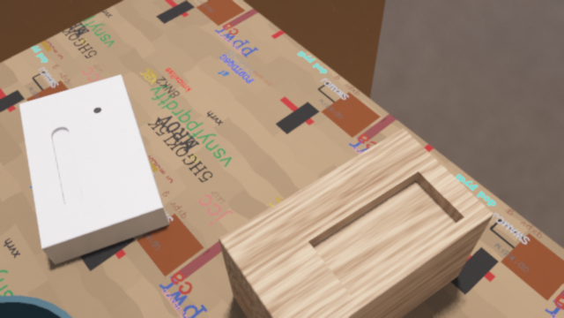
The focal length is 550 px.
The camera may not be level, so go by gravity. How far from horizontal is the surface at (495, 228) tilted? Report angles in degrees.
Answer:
0
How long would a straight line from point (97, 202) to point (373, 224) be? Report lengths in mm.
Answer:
176
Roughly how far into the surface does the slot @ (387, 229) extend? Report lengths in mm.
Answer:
8
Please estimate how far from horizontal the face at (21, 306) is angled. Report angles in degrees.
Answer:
80
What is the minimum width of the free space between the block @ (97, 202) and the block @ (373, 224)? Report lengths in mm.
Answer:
67
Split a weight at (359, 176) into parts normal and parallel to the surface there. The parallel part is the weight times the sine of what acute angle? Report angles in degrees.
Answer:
0
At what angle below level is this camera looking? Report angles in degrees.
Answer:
54
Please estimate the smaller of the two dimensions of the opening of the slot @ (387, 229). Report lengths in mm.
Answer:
34
